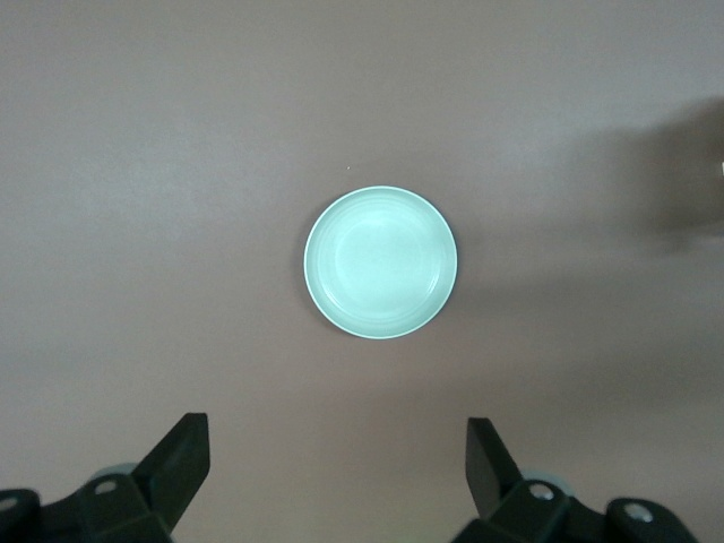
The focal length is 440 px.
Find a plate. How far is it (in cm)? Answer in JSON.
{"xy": [380, 253], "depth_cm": 53.3}
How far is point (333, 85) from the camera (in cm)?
50.4
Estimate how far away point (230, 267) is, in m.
0.536
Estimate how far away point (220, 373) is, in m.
0.554
